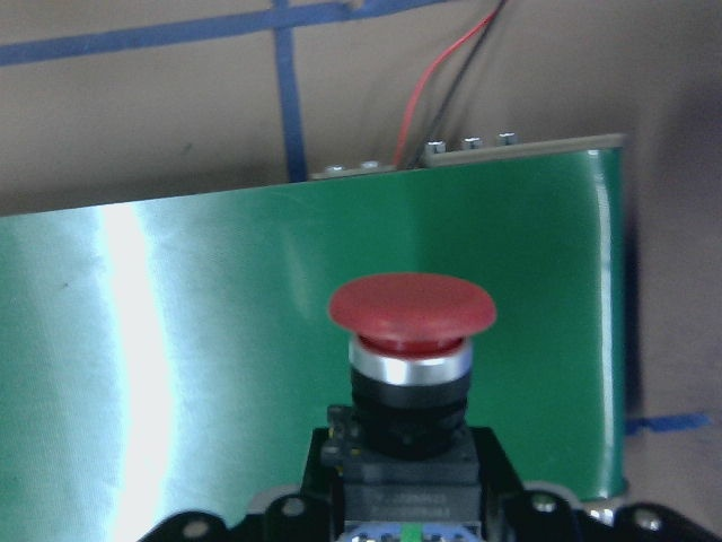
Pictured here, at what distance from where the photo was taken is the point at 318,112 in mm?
273

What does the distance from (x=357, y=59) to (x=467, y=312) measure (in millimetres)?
183

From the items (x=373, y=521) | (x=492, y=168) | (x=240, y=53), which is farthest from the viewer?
(x=240, y=53)

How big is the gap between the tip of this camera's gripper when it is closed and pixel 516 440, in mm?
89

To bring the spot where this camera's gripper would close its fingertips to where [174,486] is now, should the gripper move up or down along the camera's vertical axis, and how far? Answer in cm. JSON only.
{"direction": "down", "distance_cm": 3.8}

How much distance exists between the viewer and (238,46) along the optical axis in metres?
0.267

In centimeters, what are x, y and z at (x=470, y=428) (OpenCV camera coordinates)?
(3.1, 4.6, 15.3)

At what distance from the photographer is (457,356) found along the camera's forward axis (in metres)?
0.130

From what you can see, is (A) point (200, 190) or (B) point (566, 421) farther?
(A) point (200, 190)

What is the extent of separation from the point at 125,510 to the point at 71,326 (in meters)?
0.086

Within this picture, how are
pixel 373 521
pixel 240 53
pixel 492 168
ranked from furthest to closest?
pixel 240 53 > pixel 492 168 > pixel 373 521

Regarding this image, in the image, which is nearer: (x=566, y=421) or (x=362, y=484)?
(x=362, y=484)

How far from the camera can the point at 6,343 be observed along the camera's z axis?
224 mm

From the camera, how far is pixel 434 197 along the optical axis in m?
0.211

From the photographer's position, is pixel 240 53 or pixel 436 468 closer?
pixel 436 468

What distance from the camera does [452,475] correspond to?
0.127m

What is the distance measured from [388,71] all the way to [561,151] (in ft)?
0.347

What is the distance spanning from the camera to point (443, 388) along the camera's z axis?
0.128 m

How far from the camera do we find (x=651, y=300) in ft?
0.942

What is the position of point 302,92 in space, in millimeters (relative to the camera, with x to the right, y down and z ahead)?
(-31, -92, 271)

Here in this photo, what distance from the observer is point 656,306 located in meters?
0.288

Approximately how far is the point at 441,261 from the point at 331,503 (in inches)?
4.70

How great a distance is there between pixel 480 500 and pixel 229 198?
0.479ft

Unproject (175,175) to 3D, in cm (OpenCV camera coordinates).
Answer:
(-10.0, -5.1, 27.9)

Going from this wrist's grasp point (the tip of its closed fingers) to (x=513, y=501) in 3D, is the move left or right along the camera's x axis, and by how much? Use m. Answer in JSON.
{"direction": "right", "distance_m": 0.021}

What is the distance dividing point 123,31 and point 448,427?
25.5cm

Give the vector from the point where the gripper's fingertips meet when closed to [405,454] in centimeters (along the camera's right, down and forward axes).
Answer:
(-0.2, -1.3, -3.3)
